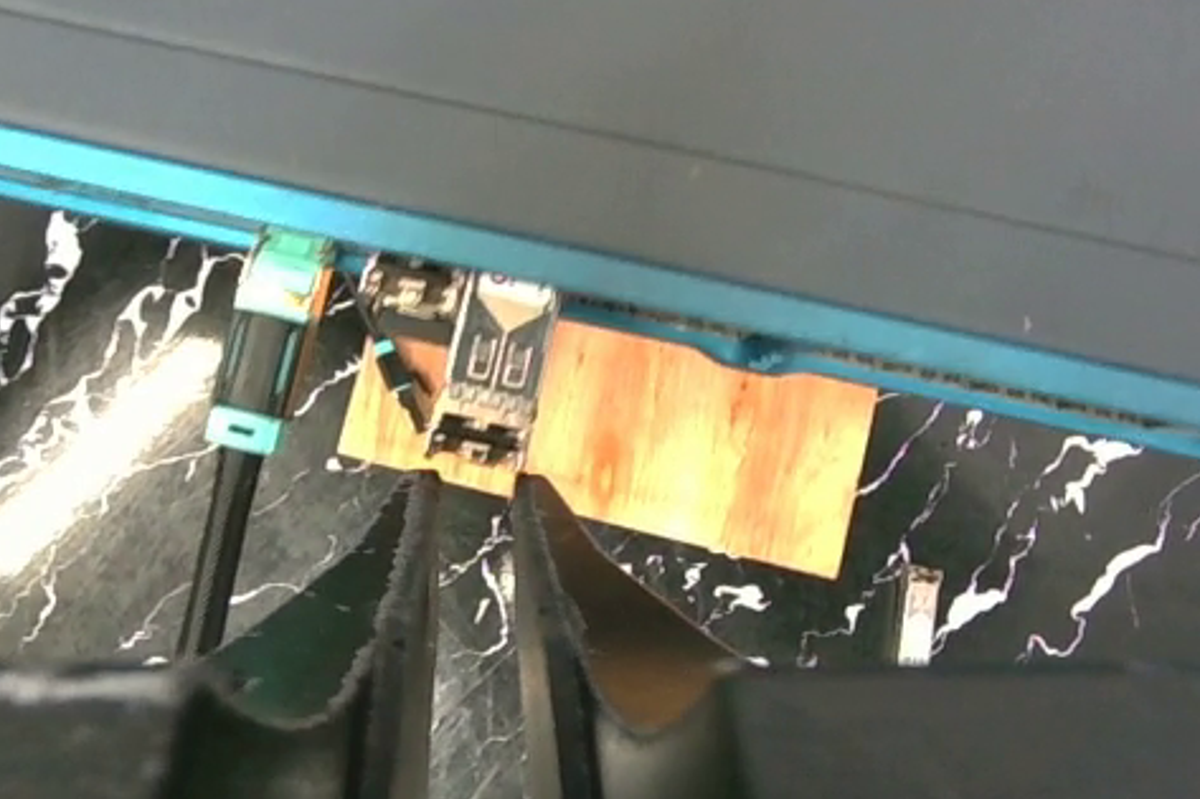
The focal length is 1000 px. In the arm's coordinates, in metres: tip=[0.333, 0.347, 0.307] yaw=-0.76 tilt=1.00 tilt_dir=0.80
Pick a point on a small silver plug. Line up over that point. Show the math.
Small silver plug: at (498, 361)
Going straight down, the gripper lands at: (473, 494)
Error right in the picture ≈ 0.003 m
Error up in the picture ≈ 0.018 m
Picture right, in the arm's axes = (cos(yaw), sin(yaw)) = (cos(-0.76), sin(-0.76)) = (0.725, -0.689)
Picture up, in the arm's axes = (-sin(yaw), cos(yaw)) = (0.689, 0.725)
Move = error right · picture right + error up · picture up = 0.003 · (0.725, -0.689) + 0.018 · (0.689, 0.725) = (0.015, 0.011) m
Target = tip + move = (0.333, 0.347) + (0.015, 0.011) = (0.348, 0.358) m
Distance to move = √(0.015² + 0.011²) = 0.019 m
Already lined up (within 0.02 m)? 0.019 < 0.02, so yes
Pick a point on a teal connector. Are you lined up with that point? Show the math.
Teal connector: at (262, 366)
Going straight down, the gripper lands at: (473, 494)
Error right in the picture ≈ -0.032 m
Error up in the picture ≈ 0.019 m
Picture right, in the arm's axes = (cos(yaw), sin(yaw)) = (cos(-0.76), sin(-0.76)) = (0.725, -0.689)
Picture up, in the arm's axes = (-sin(yaw), cos(yaw)) = (0.689, 0.725)
Move = error right · picture right + error up · picture up = -0.032 · (0.725, -0.689) + 0.019 · (0.689, 0.725) = (-0.010, 0.036) m
Target = tip + move = (0.333, 0.347) + (-0.010, 0.036) = (0.323, 0.383) m
Distance to move = √((-0.010)² + 0.036²) = 0.037 m
Lined up (within 0.02 m)? 0.037 ≥ 0.02, so no
